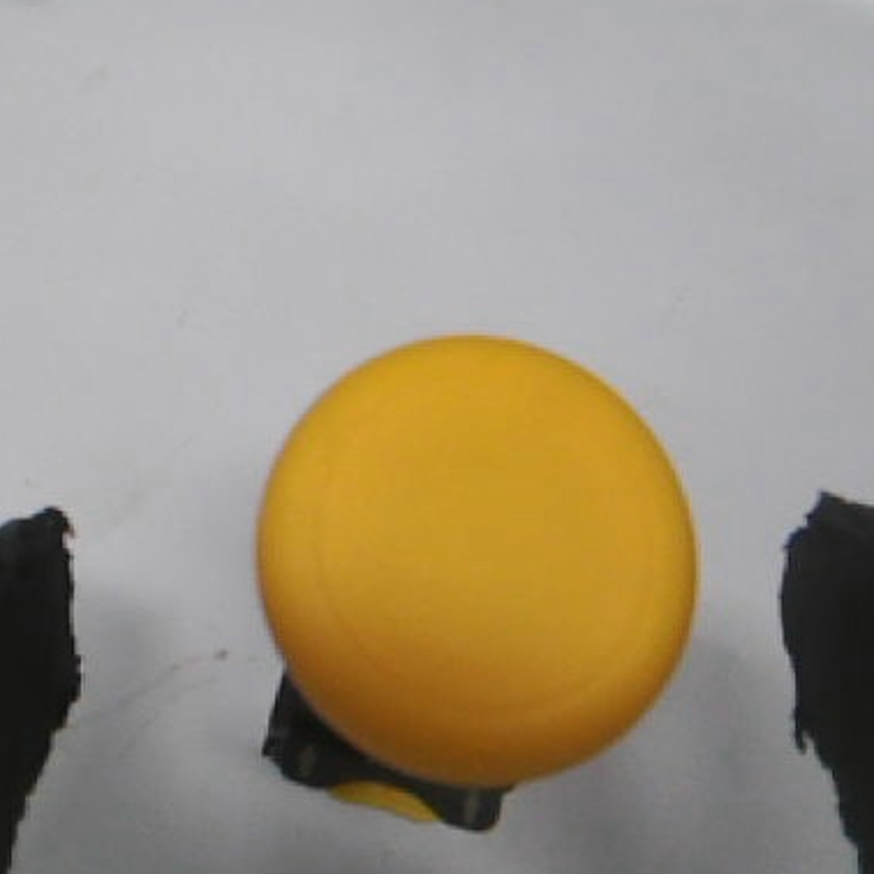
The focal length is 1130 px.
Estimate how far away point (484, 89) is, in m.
0.208
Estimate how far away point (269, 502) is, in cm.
9.8
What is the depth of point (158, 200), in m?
0.190
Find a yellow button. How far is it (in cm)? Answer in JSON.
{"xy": [479, 553], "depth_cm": 9.6}
